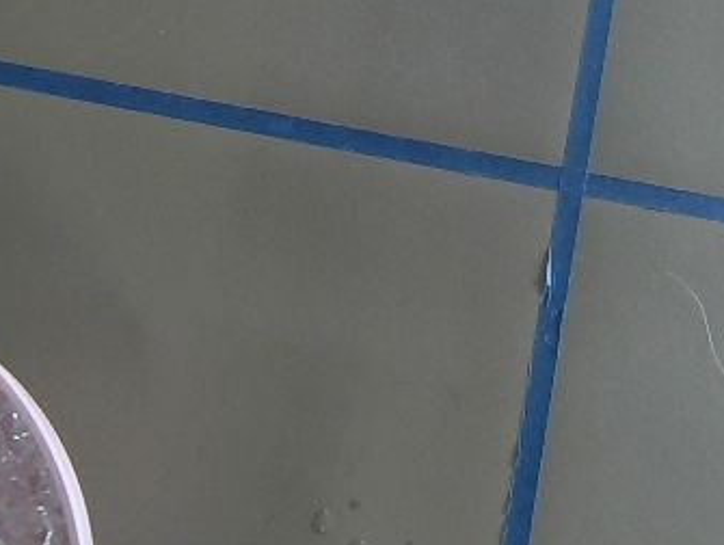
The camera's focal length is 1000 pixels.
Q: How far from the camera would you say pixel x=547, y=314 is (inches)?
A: 15.6 inches
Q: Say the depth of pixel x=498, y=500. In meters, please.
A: 0.389 meters
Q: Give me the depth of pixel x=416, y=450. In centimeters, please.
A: 39.1 centimeters
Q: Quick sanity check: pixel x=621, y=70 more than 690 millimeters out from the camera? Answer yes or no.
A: no
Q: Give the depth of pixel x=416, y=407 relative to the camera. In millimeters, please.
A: 393 millimeters
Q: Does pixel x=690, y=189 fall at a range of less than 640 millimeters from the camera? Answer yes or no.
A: yes
